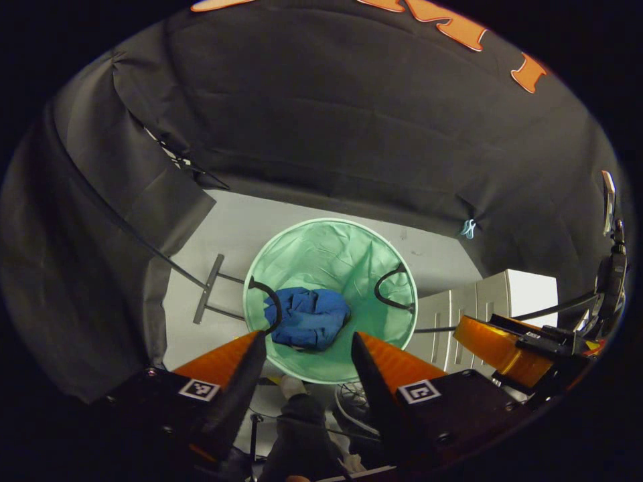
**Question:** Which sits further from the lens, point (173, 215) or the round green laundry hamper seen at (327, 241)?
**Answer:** The more distant is point (173, 215).

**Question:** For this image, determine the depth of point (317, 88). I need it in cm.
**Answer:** About 44.6 cm from the camera.

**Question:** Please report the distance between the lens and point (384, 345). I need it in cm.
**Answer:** Approximately 12.2 cm.

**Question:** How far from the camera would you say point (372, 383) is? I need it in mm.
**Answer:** Depth: 89 mm.

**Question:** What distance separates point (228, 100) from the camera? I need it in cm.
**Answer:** Close to 46.6 cm.

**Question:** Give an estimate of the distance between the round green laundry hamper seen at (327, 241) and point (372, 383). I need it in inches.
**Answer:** About 19.0 in.

